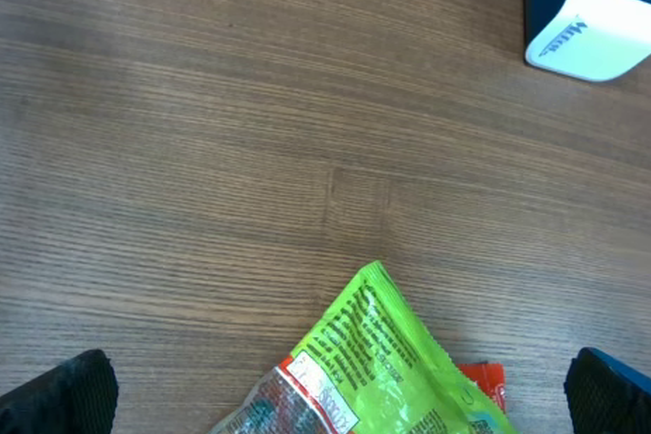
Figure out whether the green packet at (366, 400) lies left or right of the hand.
Right.

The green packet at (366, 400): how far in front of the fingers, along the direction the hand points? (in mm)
Around 91 mm.

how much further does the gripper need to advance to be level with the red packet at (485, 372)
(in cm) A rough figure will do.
Around 13 cm.

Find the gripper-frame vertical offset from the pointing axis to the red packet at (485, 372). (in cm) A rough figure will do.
13 cm down.

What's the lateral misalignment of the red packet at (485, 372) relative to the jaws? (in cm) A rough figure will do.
8 cm right.

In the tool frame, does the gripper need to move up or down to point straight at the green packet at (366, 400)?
Down.

